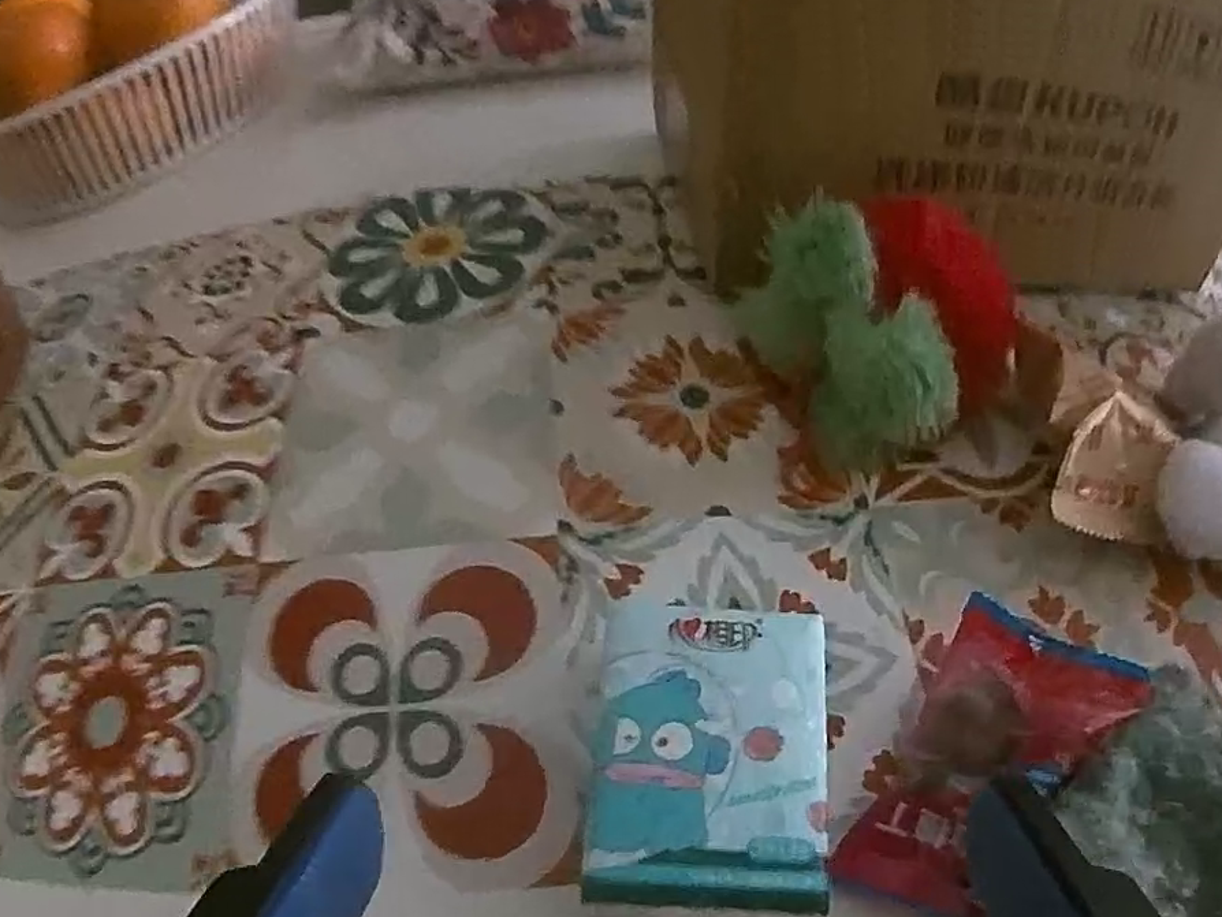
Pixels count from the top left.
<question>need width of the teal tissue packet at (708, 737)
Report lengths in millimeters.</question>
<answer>The teal tissue packet at (708, 737): about 51 millimeters.</answer>
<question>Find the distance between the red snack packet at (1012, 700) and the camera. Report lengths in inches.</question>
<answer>Depth: 7.4 inches.</answer>
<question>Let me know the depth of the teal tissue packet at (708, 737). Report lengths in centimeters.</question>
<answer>The teal tissue packet at (708, 737) sits about 17.9 centimeters away.</answer>
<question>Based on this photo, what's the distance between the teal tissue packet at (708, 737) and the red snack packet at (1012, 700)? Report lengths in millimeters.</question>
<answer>About 74 millimeters, straight-line.</answer>
